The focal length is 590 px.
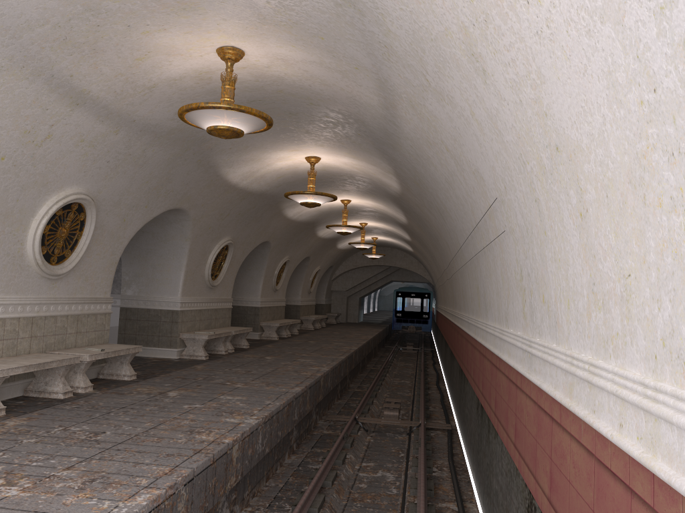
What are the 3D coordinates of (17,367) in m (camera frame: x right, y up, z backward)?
(-3.49, -1.19, -6.36)

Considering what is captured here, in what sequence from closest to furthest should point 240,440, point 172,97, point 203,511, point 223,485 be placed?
point 203,511 → point 223,485 → point 240,440 → point 172,97

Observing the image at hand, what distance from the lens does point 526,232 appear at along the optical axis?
11.9 ft

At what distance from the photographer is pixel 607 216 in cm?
208

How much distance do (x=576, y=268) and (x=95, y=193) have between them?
7121 millimetres

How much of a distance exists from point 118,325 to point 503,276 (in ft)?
31.2

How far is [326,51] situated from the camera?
574 centimetres

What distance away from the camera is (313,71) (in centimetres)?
657

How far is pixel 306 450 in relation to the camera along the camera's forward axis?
9331 mm

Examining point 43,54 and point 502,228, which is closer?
point 502,228

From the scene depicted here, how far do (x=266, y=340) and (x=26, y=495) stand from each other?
44.2 ft

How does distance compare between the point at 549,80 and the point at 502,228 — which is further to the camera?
the point at 502,228

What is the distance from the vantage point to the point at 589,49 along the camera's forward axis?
1.87 meters

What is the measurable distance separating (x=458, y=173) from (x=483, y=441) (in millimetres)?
3503

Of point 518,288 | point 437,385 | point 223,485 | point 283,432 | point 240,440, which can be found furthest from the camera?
point 437,385

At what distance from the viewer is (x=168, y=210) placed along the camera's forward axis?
10.9 meters

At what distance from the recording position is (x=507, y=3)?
2.41 meters

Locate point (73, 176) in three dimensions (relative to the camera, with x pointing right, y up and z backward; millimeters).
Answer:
(-3383, 1015, -7473)

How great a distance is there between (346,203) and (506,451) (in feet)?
36.4

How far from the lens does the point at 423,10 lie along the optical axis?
3.48 m

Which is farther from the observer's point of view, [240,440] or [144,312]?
[144,312]

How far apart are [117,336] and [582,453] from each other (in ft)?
36.8

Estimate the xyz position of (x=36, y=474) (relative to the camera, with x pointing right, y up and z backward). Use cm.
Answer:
(-226, -162, -439)
